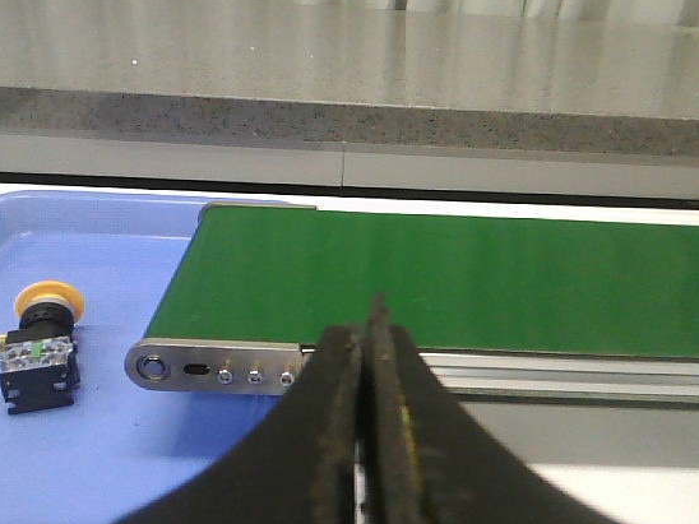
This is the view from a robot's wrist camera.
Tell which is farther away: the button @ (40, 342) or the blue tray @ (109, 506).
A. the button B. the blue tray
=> A
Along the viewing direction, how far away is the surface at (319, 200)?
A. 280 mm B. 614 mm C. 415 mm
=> B
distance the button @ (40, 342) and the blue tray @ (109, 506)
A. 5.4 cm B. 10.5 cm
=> B
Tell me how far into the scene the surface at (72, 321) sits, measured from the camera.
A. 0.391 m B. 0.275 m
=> A
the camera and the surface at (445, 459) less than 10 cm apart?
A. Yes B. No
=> A
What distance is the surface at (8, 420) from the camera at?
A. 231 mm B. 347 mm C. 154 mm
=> B
